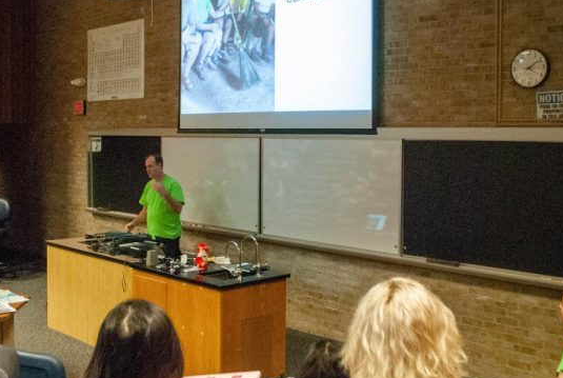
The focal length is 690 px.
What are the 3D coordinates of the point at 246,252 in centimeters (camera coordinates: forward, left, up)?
(653, 33, -59)

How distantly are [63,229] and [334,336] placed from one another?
15.3 feet

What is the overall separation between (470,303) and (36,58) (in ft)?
22.6

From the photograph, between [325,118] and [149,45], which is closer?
[325,118]

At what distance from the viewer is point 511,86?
15.4 ft

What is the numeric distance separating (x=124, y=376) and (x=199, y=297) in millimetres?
2799

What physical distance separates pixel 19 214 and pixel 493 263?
723 cm

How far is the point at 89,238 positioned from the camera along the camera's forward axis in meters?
6.18

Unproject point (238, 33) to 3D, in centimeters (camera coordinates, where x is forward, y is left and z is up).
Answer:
(643, 41, 147)

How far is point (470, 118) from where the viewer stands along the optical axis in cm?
492

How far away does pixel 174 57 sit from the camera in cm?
726

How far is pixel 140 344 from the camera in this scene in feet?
5.78

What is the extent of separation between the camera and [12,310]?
4.27 metres

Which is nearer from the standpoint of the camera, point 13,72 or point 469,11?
point 469,11

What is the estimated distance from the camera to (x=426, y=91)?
16.9 feet

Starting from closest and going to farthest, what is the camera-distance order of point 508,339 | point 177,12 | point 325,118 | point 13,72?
point 508,339, point 325,118, point 177,12, point 13,72

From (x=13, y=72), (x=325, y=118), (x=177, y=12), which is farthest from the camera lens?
(x=13, y=72)

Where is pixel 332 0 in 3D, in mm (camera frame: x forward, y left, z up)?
(5591, -410, 1536)

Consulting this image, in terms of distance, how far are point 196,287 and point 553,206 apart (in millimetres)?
2326

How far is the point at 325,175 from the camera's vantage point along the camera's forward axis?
5.73 meters

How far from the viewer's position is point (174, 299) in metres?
4.78

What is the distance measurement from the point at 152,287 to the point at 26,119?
5313 mm

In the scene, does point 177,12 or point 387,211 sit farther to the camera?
point 177,12
